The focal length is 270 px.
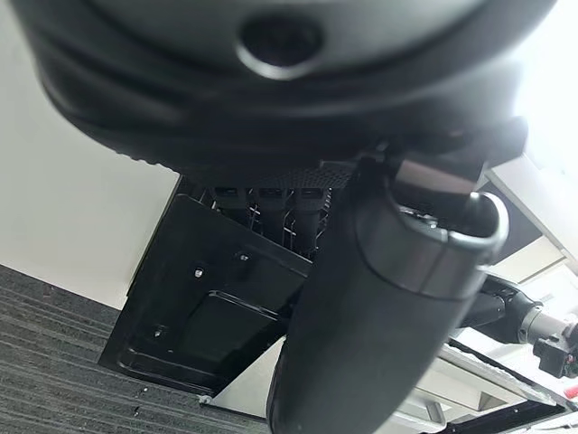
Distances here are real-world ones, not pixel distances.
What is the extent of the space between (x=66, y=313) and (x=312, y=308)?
2.402ft

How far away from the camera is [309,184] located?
88 millimetres

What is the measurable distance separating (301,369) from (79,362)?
2.216 ft

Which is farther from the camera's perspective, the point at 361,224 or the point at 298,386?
the point at 298,386

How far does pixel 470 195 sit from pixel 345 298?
0.038 m

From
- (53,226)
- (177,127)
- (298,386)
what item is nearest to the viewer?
(177,127)

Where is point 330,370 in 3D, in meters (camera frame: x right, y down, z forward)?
(0.008, 0.041, 0.080)

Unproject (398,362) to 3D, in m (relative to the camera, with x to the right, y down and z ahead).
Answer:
(0.026, 0.036, 0.074)

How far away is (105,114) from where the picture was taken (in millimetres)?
54

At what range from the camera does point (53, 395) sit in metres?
0.491

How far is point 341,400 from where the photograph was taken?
0.083 metres

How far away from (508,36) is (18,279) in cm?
83.4

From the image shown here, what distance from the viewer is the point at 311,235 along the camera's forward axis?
13.9 centimetres

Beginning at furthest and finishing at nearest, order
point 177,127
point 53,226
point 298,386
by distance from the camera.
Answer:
point 53,226, point 298,386, point 177,127

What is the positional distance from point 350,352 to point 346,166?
5.0 centimetres

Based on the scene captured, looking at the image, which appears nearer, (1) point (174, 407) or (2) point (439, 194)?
(2) point (439, 194)

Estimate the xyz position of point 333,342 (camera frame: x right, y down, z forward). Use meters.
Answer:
(0.009, 0.031, 0.076)

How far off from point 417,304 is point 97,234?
2.108 ft

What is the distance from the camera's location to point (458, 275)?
6.1 cm

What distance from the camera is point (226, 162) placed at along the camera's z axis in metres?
0.069

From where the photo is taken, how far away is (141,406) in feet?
1.824

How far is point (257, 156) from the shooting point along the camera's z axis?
0.065 m

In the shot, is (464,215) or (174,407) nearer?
(464,215)
